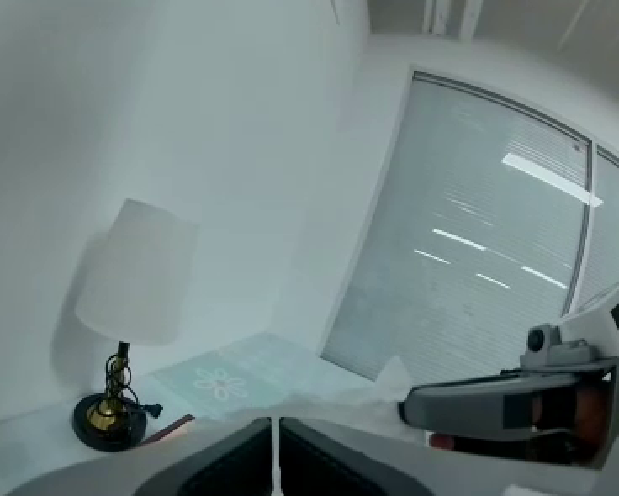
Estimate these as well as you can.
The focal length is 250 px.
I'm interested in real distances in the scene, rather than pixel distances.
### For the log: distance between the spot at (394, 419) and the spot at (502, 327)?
~1.27m

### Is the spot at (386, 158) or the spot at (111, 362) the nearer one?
The spot at (111, 362) is nearer.

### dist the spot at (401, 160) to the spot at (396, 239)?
About 0.41m apart.

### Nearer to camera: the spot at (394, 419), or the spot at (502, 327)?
The spot at (394, 419) is in front.

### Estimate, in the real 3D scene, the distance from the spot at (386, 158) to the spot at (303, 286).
Around 0.77m.

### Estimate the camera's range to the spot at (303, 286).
The spot at (303, 286) sits about 1.24m away.

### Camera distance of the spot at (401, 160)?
About 1.28m from the camera.

